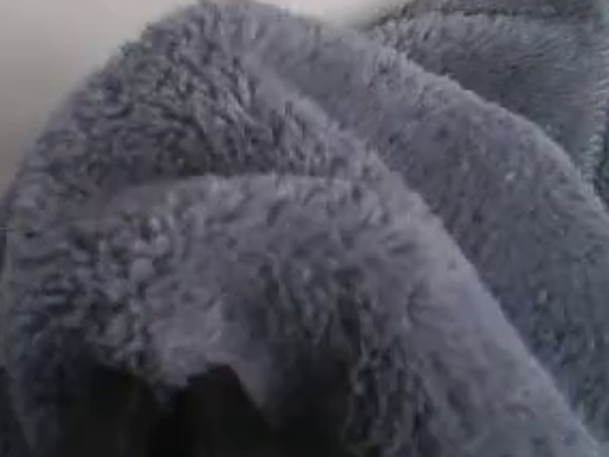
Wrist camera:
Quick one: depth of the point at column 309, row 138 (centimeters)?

13.5

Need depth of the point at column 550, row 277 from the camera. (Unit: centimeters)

15.5

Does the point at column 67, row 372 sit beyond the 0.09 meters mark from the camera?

yes

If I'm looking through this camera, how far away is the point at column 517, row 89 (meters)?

0.262

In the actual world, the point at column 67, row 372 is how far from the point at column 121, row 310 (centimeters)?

0.9

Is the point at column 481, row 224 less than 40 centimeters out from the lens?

yes

